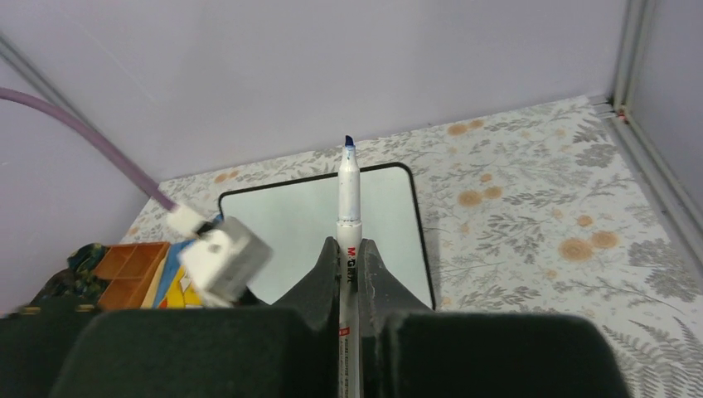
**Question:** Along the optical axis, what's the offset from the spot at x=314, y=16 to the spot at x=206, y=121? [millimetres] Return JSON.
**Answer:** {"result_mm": 208}

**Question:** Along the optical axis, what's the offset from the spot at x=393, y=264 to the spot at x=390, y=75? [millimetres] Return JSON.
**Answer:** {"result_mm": 257}

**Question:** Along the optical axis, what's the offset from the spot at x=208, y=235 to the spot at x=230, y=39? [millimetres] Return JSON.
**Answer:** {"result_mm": 480}

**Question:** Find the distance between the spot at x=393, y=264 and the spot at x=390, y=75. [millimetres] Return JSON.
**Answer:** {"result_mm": 427}

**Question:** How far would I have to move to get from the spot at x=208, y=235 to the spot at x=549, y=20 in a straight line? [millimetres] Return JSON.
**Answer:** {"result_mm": 674}

